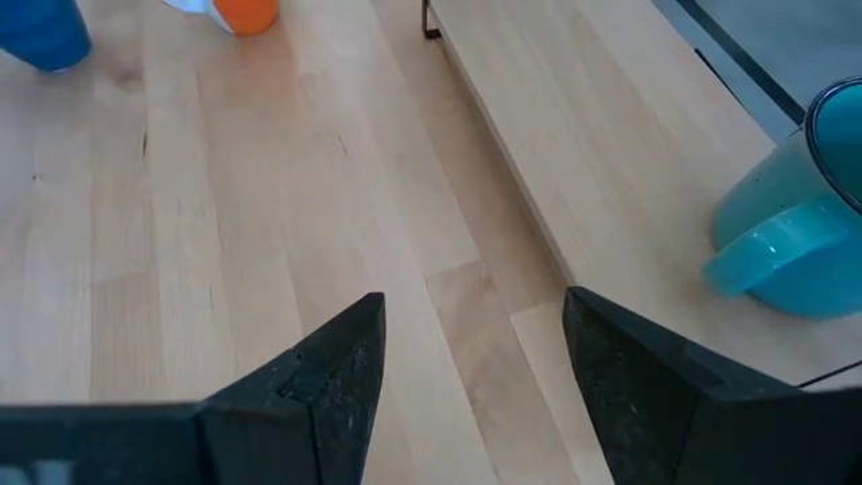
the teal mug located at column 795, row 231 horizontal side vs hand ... Right
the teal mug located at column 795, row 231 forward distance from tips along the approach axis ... 10.4 centimetres
